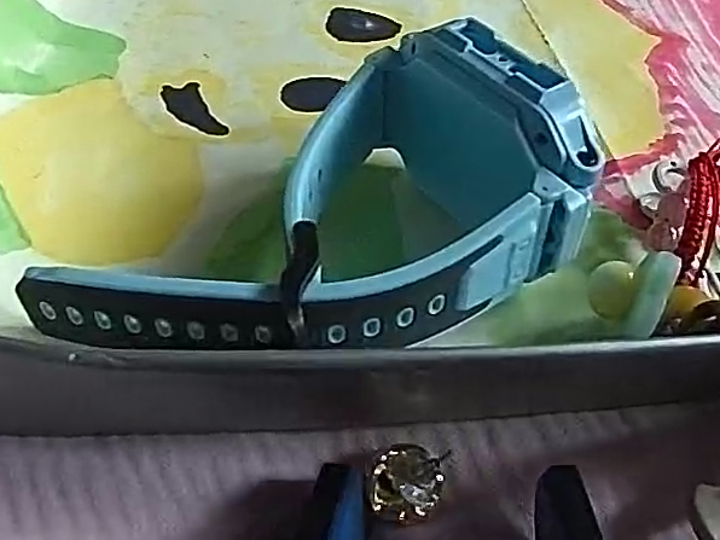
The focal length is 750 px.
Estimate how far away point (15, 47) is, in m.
0.157
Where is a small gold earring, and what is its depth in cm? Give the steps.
Position in the image: (410, 483)
Endpoints: (407, 442), (407, 524)
Apparent span = 524 - 442 = 82 px
True span ~ 1.3 cm
Depth = focal length * true span / apparent span = 750 * 1.3 / 82 = 11.9 cm
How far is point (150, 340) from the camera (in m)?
0.111
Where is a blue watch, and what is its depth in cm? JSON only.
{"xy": [450, 172], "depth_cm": 14.8}
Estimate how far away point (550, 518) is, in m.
0.103
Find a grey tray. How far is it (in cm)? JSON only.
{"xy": [244, 396], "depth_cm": 10.7}
